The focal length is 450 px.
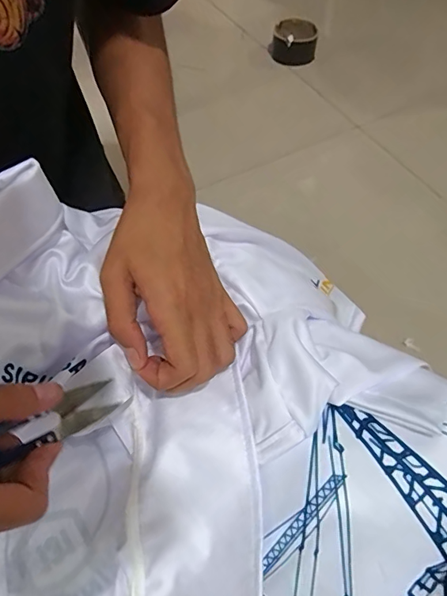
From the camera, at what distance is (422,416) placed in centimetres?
30.3

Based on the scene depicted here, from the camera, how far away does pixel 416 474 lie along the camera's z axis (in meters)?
0.29

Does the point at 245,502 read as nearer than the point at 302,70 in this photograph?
Yes

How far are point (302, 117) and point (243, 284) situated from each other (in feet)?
1.83

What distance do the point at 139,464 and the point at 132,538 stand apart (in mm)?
46

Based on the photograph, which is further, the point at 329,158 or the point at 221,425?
the point at 329,158

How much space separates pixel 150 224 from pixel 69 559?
0.24 m

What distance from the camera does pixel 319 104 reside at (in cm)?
80.0

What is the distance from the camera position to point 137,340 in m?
0.29

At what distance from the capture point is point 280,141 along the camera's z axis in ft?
2.64

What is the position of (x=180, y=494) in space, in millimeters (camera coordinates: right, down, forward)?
(-29, 131, 303)

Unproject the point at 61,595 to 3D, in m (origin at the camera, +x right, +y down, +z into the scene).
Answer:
(-0.109, 0.201, 0.303)

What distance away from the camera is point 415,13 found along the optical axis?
3.811 feet

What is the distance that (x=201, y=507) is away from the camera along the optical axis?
30.0 cm

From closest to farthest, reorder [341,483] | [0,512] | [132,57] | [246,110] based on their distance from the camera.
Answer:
1. [0,512]
2. [341,483]
3. [132,57]
4. [246,110]

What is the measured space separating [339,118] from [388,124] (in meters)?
0.08

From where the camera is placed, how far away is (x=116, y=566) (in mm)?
315

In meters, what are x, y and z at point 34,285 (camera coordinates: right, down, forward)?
(-0.138, -0.009, 0.322)

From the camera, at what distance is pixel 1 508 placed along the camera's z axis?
0.21 meters

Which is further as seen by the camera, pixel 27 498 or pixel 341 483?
pixel 341 483

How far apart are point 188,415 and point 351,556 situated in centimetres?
13.3

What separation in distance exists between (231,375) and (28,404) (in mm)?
145

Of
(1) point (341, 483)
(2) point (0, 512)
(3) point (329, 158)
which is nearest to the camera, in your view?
(2) point (0, 512)
